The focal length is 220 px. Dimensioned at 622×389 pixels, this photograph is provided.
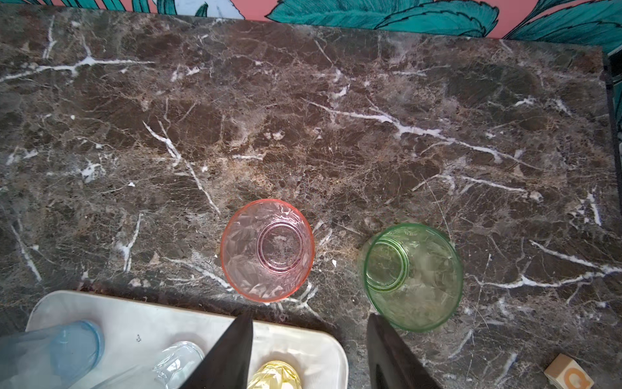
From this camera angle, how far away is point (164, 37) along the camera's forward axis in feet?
1.104

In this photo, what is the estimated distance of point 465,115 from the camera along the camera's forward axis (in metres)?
0.311

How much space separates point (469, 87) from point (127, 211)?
19.57 inches

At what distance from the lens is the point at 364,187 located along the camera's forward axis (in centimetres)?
29.3

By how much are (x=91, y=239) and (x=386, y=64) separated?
0.461m

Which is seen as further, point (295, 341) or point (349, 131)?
point (349, 131)

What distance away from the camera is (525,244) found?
0.915ft

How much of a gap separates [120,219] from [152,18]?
290mm

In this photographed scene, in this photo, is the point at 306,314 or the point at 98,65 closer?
the point at 306,314

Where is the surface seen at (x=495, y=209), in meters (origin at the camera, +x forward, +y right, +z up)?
(0.287, 0.238, -0.018)

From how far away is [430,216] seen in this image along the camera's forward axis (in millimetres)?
286

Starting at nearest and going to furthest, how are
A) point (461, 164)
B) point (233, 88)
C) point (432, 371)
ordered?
point (432, 371)
point (461, 164)
point (233, 88)

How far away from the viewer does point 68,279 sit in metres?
0.273

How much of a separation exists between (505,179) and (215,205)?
384mm

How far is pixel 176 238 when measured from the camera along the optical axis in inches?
11.12

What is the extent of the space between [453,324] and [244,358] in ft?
0.923

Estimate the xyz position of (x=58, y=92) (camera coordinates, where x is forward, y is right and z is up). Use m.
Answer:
(0.321, -0.370, 0.140)

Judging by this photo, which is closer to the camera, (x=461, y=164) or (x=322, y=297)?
(x=322, y=297)

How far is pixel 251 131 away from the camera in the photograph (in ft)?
1.012

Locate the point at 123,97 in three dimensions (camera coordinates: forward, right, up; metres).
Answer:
(0.319, -0.272, 0.132)

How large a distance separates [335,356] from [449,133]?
1.002 ft

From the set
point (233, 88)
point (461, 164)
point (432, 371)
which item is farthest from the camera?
point (233, 88)

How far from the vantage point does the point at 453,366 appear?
0.254 meters
